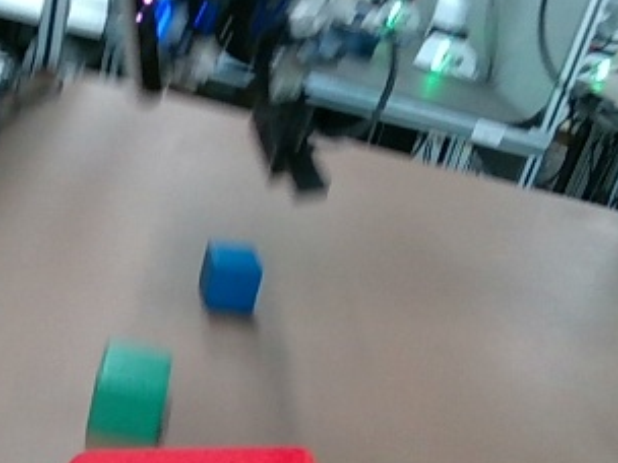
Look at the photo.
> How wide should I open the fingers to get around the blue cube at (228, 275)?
About 5.9 centimeters.
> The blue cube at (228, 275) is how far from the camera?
About 76.3 centimeters.
